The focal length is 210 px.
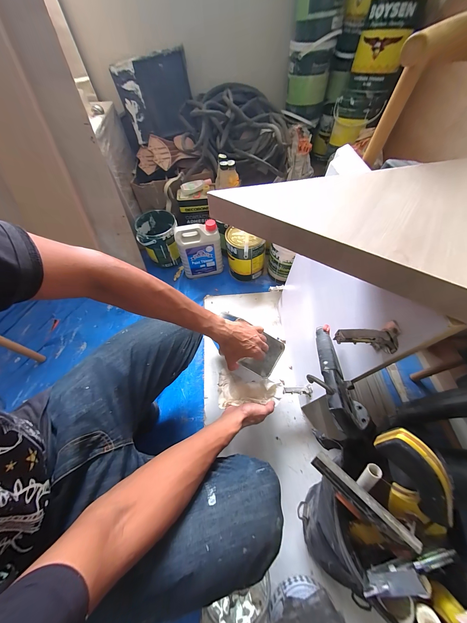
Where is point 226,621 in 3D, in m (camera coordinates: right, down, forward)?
(-0.015, 0.664, 0.455)

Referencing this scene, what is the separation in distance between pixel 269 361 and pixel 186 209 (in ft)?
2.51

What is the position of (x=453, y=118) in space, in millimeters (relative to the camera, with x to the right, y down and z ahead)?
(656, -576, 633)

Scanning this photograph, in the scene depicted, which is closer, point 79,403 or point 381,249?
point 381,249

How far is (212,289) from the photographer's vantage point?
942 mm

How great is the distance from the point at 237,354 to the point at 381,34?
1130mm

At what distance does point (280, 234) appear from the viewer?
277 millimetres

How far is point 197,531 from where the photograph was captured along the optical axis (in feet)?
1.00

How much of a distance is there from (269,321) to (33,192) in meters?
1.11

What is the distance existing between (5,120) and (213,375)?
106.8cm

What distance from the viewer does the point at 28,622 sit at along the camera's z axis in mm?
158

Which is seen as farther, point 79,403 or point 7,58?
point 7,58

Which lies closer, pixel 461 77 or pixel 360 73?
pixel 461 77

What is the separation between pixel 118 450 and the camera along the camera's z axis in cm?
37.3

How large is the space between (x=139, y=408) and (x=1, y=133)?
1.02 metres

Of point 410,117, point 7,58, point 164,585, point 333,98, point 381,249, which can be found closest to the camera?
point 381,249

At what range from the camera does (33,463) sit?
0.26 m

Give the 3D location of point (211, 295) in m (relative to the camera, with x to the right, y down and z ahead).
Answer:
(-0.093, -0.067, 0.912)

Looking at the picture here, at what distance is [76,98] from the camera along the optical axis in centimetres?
60.2

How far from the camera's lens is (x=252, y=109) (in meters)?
0.90

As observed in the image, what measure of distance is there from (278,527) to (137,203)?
1202 millimetres

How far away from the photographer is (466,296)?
0.658 feet

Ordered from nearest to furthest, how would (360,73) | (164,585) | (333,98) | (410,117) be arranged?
(164,585), (410,117), (360,73), (333,98)
